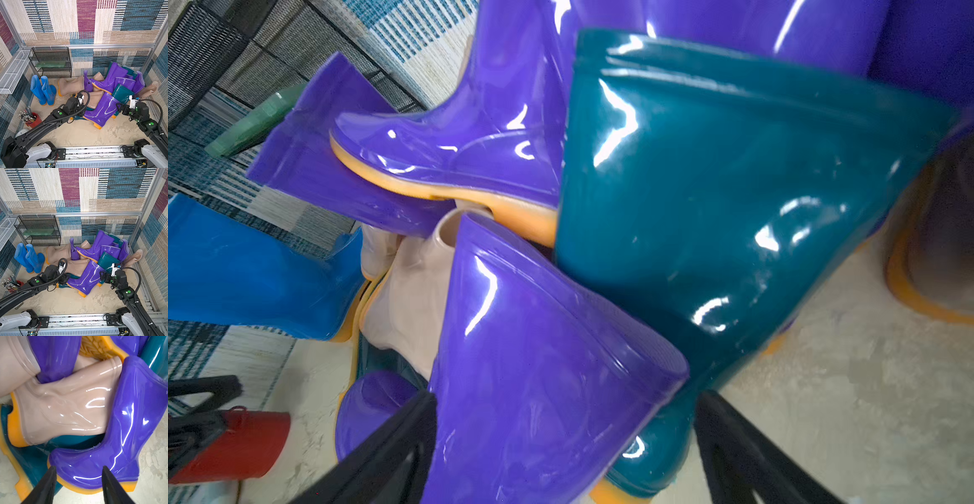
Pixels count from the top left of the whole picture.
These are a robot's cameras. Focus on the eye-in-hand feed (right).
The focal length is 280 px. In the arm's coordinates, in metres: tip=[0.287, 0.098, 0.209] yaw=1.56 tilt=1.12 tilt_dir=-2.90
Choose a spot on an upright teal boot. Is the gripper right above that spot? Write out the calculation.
Upright teal boot: at (735, 175)
Going straight down, the gripper lands at: (654, 435)
Offset right in the picture ≈ 0.076 m
Offset up in the picture ≈ 0.089 m
Picture right, in the arm's axes = (cos(yaw), sin(yaw)) = (cos(1.56), sin(1.56)) = (0.011, 1.000)
Picture up, in the arm's axes = (-sin(yaw), cos(yaw)) = (-1.000, 0.011)
Move = offset right × picture right + offset up × picture up = 0.076 × (0.011, 1.000) + 0.089 × (-1.000, 0.011) = (-0.088, 0.077) m
Target = tip + move = (0.287, 0.098) + (-0.088, 0.077) = (0.199, 0.175) m
Distance to move = √((-0.088)² + 0.077²) = 0.117 m
Lined up (within 0.02 m)? 0.117 ≥ 0.02, so no
